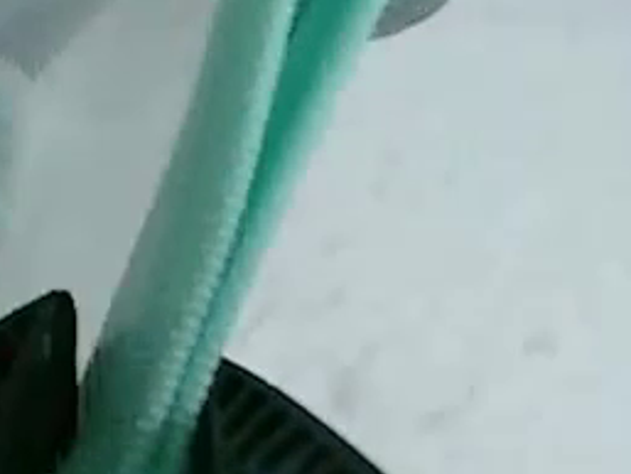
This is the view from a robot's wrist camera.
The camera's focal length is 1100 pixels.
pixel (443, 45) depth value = 346 millimeters
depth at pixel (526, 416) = 350 millimeters
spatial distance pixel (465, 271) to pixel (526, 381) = 38 millimeters
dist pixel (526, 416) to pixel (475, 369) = 22 millimeters
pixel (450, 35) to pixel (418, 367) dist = 101 millimeters
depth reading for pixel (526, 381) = 351 millimeters
